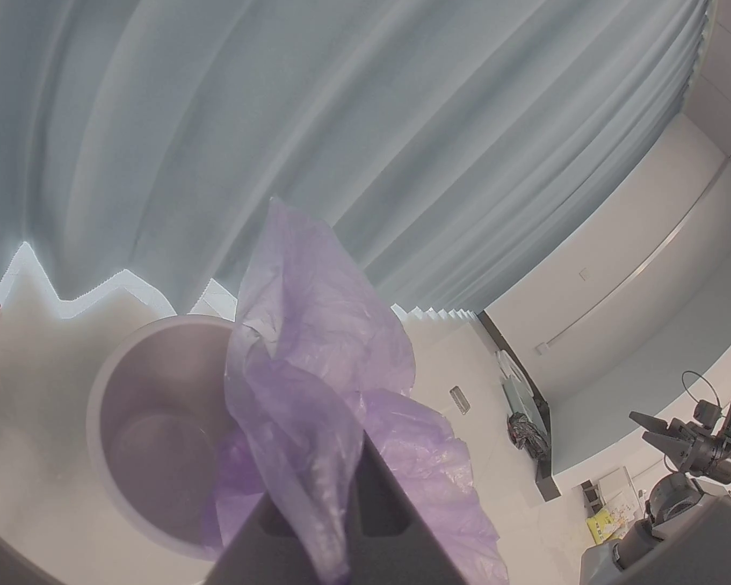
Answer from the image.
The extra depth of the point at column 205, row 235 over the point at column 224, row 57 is 12cm.
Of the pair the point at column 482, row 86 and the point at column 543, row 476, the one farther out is the point at column 543, row 476.
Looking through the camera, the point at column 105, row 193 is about 25cm away.
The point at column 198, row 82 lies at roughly 26cm from the camera.
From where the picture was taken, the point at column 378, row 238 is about 63cm away.
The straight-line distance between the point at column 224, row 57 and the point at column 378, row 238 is 46cm.
